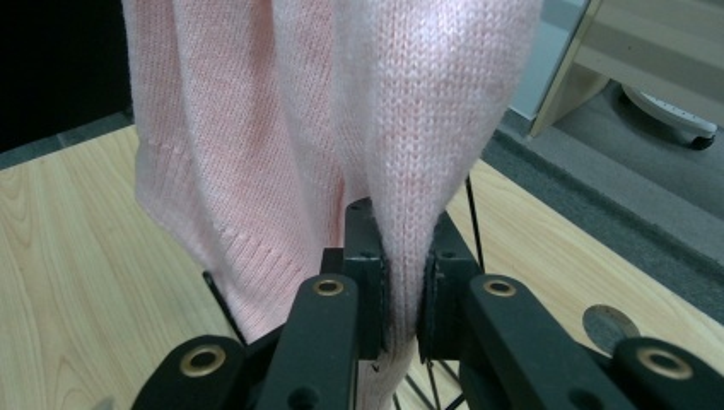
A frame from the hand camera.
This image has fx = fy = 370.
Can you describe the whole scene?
A black gripper holds a piece of pale pink knitted fabric above a light wood-grain table. Thin black rods can be seen behind the gripper and fabric. Beyond the table there is a grey floor, with pale furniture and part of a wheeled base at the upper right.

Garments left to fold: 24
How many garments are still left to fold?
24 garments

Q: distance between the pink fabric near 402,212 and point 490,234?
They're about 13.5 inches apart.

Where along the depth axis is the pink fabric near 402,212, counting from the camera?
Approximately 3.2 inches.

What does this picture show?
It shows a black robotic gripper pinching a pink knitted cloth over a light wooden table.

